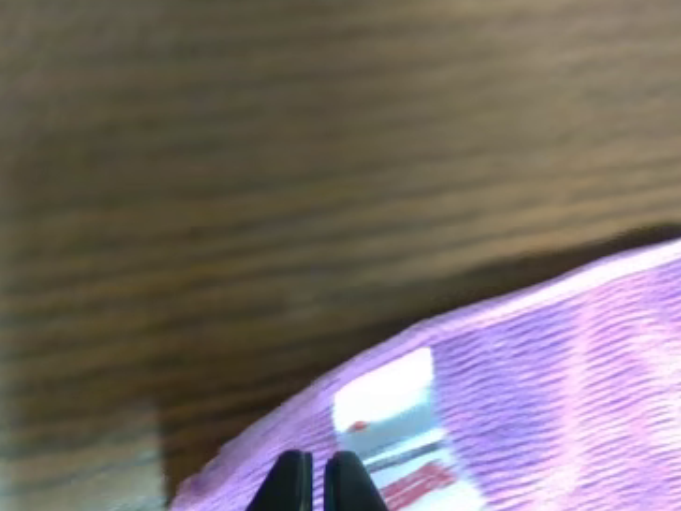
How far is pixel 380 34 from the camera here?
0.129 m

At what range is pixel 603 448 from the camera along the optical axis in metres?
0.139

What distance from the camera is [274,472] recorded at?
0.083 meters

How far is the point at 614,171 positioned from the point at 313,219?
76 mm

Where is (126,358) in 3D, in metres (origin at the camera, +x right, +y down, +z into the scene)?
(-0.040, 0.019, 0.112)

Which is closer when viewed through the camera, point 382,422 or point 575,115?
point 382,422

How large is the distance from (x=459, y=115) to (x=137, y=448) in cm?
9.5

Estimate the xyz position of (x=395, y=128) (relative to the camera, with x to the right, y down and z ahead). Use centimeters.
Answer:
(1.1, -2.7, 13.0)

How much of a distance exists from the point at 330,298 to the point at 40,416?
0.059m

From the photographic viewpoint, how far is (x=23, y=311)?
0.350ft

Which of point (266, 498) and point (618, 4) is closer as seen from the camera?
point (266, 498)

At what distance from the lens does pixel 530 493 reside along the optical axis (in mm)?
132

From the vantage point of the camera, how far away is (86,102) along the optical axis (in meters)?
0.111

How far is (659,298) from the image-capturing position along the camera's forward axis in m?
0.146

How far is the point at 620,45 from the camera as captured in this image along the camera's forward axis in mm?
149

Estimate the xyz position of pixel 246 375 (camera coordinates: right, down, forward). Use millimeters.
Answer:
(-19, 24, 119)

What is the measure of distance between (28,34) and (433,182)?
84 millimetres

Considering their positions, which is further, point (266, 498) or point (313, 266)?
point (313, 266)

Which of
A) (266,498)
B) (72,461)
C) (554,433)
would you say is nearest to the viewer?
(266,498)

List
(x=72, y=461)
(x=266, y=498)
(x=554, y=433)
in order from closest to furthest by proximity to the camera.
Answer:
(x=266, y=498) → (x=72, y=461) → (x=554, y=433)

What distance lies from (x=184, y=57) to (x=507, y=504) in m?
0.114

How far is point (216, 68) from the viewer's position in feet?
0.388
